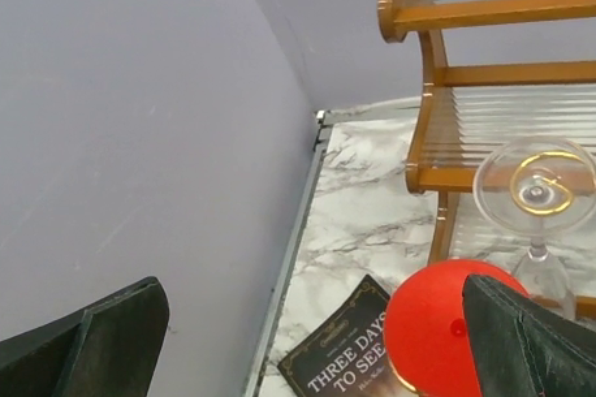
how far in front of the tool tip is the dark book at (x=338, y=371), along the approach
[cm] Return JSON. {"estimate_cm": 14.0}
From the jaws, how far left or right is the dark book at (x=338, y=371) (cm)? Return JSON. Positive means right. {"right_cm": 0.8}
